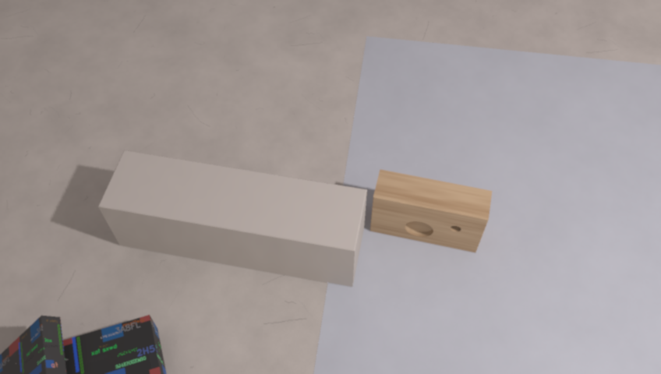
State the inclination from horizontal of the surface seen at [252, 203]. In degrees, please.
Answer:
0°
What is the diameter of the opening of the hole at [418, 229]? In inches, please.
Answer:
1.1 in
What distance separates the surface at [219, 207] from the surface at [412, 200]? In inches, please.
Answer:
6.7 in
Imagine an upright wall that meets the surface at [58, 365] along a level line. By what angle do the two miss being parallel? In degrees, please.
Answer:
43°
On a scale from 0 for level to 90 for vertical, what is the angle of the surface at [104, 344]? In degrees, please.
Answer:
0°
